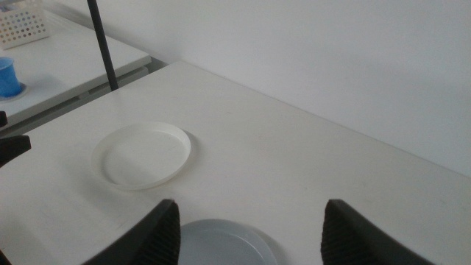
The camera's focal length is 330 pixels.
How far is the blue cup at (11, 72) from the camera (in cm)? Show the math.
Actual span ≈ 9.1 cm
Edge pixels: (11, 58), (11, 96)
Apparent span = 96 − 58 = 38 px
Depth = focal length × actual span / apparent span = 330 × 9.1 / 38 = 79.0 cm
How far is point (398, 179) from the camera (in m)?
0.591
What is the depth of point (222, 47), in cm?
84.1
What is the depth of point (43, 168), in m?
0.626
